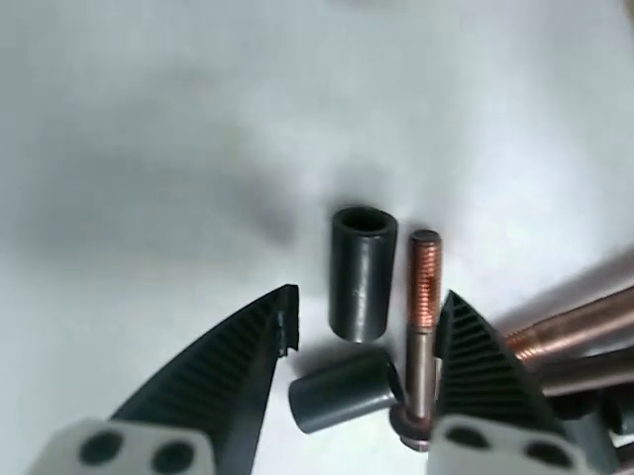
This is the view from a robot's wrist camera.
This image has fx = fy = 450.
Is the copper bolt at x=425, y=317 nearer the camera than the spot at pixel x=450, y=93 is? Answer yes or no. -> No
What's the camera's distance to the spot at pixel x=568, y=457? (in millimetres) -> 71 millimetres
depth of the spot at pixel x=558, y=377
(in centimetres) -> 14.2 centimetres
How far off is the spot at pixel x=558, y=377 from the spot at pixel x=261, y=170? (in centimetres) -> 11.3 centimetres
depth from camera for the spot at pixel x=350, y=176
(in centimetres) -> 12.3 centimetres
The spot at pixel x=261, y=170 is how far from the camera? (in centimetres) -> 12.3 centimetres
